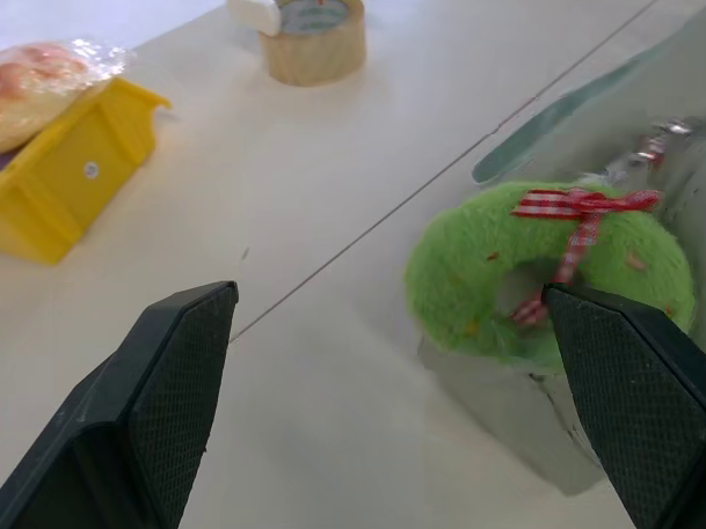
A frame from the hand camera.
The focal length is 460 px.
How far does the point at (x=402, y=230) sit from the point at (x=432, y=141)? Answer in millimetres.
Roughly 98 millimetres.
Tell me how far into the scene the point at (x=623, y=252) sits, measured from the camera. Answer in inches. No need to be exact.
4 inches.
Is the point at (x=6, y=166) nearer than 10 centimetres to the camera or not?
no
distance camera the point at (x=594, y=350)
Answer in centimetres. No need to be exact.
Roughly 8 centimetres.
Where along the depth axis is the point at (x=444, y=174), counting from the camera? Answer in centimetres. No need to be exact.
It's about 35 centimetres away.
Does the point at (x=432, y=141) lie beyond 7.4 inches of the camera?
yes
